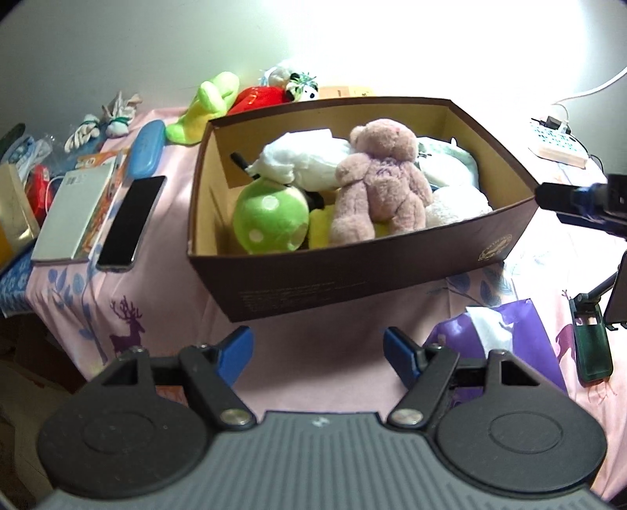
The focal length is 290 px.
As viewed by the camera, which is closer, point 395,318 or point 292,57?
point 395,318

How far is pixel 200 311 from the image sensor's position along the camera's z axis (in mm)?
301

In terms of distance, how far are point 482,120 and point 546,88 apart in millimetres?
268

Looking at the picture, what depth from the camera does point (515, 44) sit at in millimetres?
419

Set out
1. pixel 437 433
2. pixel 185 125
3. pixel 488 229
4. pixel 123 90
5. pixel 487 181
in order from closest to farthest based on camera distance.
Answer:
1. pixel 437 433
2. pixel 488 229
3. pixel 487 181
4. pixel 185 125
5. pixel 123 90

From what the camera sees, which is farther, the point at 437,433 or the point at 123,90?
the point at 123,90

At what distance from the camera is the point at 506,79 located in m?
0.498

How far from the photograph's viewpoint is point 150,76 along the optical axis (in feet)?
1.627

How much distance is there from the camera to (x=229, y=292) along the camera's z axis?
222mm

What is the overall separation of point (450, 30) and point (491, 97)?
0.206m

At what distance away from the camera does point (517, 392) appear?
60 mm

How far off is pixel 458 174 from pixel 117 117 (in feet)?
2.382

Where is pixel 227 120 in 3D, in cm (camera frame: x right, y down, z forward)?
(-11.3, -16.6, 30.4)

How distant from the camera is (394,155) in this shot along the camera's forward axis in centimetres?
26.6

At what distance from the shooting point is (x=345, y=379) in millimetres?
241

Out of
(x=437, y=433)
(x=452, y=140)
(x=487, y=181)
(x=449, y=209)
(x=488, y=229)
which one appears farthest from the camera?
(x=452, y=140)

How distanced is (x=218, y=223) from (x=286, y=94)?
33.0 centimetres

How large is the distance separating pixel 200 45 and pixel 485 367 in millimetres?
701

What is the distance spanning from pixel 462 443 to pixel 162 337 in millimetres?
350

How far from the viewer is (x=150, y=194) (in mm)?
390

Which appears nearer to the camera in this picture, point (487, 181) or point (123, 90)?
point (487, 181)

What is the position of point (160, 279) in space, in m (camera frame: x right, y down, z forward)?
(-0.202, 0.023, 0.320)

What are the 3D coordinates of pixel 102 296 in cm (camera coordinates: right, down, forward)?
(-29.8, 4.9, 31.0)
